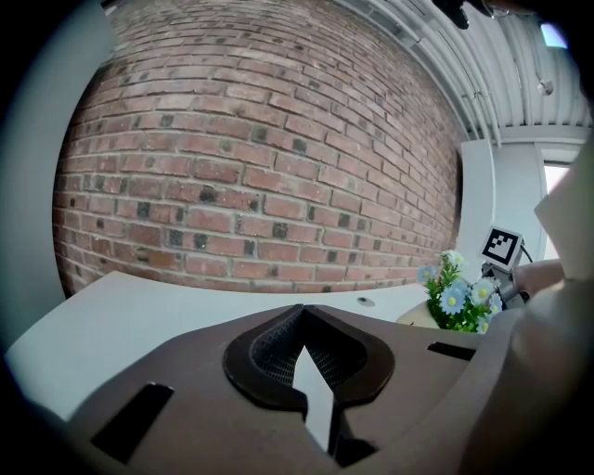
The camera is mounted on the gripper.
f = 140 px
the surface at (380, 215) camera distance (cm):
47.3
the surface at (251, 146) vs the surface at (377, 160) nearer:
surface at (251, 146)
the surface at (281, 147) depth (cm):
32.3
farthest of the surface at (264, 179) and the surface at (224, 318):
surface at (264, 179)
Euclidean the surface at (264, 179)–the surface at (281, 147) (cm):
9.6
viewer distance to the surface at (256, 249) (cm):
35.1
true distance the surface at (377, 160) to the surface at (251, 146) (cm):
41.5
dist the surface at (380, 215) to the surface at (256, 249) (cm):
43.6
